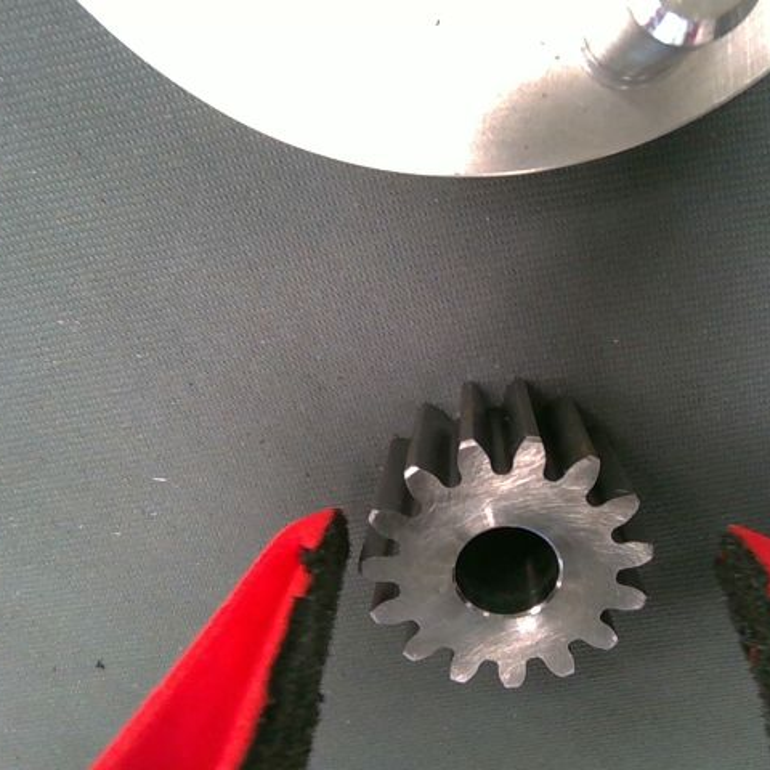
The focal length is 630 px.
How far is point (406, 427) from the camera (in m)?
0.107
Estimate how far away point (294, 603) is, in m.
0.078
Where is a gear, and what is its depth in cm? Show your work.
Pixel: (491, 552)
Edge pixels: (417, 420), (573, 663)
Span in pixels = √((573 - 417)² + (663 - 420)²) = 289 px
Physical span ≈ 4.3 cm
Depth = focal length × physical span / span in pixels = 630 × 4.3 / 289 = 9.4 cm
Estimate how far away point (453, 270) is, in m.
0.099
